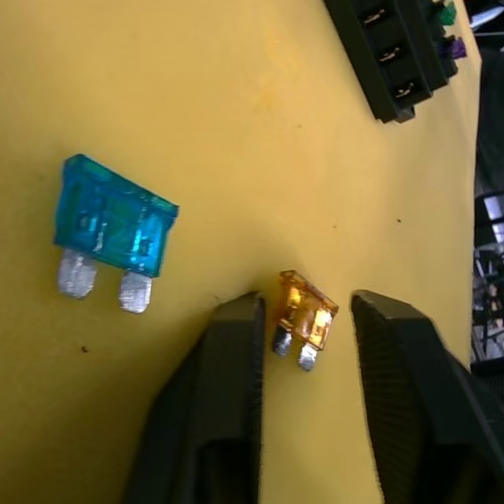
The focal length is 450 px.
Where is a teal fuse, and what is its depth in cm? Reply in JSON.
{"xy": [111, 221], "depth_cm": 6.8}
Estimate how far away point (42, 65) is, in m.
0.069
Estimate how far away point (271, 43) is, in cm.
12.5
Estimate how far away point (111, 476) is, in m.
0.064
